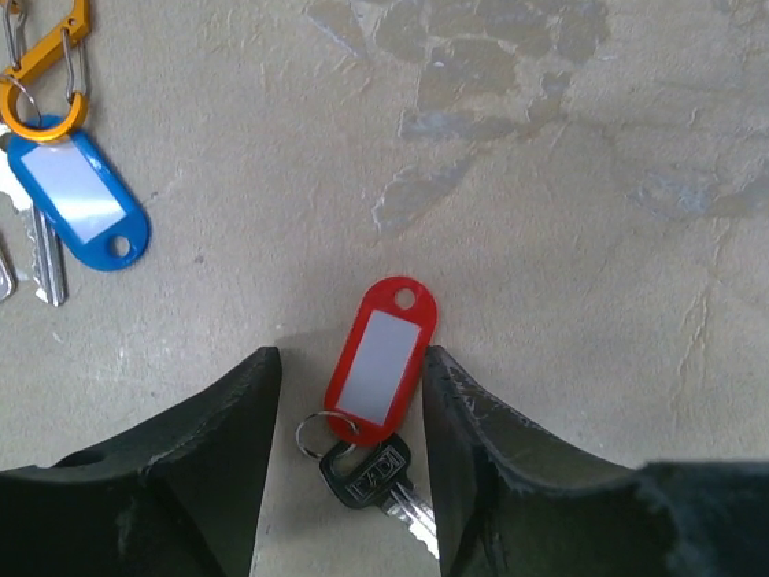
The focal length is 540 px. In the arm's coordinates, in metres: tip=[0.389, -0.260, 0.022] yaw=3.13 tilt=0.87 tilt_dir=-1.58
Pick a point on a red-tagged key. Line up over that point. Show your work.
Red-tagged key: at (374, 381)
Where the gripper would land: (350, 358)
Offset right in the picture ≈ 0.007 m
Offset up in the picture ≈ -0.007 m
Picture right, in the arm's axes = (cos(yaw), sin(yaw)) = (cos(3.13), sin(3.13)) = (-1.000, 0.012)
Picture up, in the arm's axes = (-sin(yaw), cos(yaw)) = (-0.012, -1.000)
Move = offset right × picture right + offset up × picture up = 0.007 × (-1.000, 0.012) + (-0.007) × (-0.012, -1.000) = (-0.007, 0.007) m
New position = tip + move = (0.389, -0.260) + (-0.007, 0.007) = (0.382, -0.253) m
Length of the move = √((-0.007)² + 0.007²) = 0.010 m
Lined up before moving (within 0.02 m)? 0.010 < 0.02, so yes
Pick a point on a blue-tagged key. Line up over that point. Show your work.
Blue-tagged key: at (66, 177)
Where the gripper would land: (350, 358)
Offset right in the picture ≈ -0.080 m
Offset up in the picture ≈ 0.051 m
Picture right, in the arm's axes = (cos(yaw), sin(yaw)) = (cos(3.13), sin(3.13)) = (-1.000, 0.012)
Picture up, in the arm's axes = (-sin(yaw), cos(yaw)) = (-0.012, -1.000)
Move = offset right × picture right + offset up × picture up = -0.080 × (-1.000, 0.012) + 0.051 × (-0.012, -1.000) = (0.079, -0.052) m
New position = tip + move = (0.389, -0.260) + (0.079, -0.052) = (0.468, -0.312) m
Length of the move = √(0.079² + (-0.052)²) = 0.095 m
Lined up before moving (within 0.02 m)? 0.095 ≥ 0.02, so no
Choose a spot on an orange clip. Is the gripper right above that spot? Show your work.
Orange clip: at (41, 56)
Where the gripper would land: (350, 358)
Offset right in the picture ≈ -0.086 m
Offset up in the picture ≈ 0.084 m
Picture right, in the arm's axes = (cos(yaw), sin(yaw)) = (cos(3.13), sin(3.13)) = (-1.000, 0.012)
Picture up, in the arm's axes = (-sin(yaw), cos(yaw)) = (-0.012, -1.000)
Move = offset right × picture right + offset up × picture up = -0.086 × (-1.000, 0.012) + 0.084 × (-0.012, -1.000) = (0.085, -0.085) m
New position = tip + move = (0.389, -0.260) + (0.085, -0.085) = (0.474, -0.345) m
Length of the move = √(0.085² + (-0.085)²) = 0.120 m
Lined up (within 0.02 m)? 0.120 ≥ 0.02, so no
